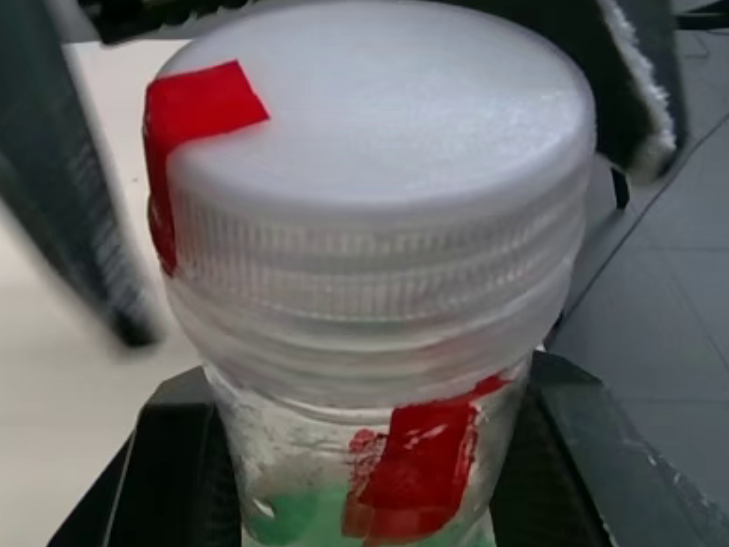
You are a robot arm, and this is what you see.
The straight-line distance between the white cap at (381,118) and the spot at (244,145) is 11 mm.
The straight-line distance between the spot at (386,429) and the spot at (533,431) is 14 mm.
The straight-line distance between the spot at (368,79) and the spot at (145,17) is 65 mm.
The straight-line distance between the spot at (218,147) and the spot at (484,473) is 39 mm.
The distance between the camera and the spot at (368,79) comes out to 64 mm.
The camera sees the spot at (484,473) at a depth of 70 mm.
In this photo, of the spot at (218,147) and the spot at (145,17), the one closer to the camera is the spot at (218,147).
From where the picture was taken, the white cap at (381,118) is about 60 mm away.
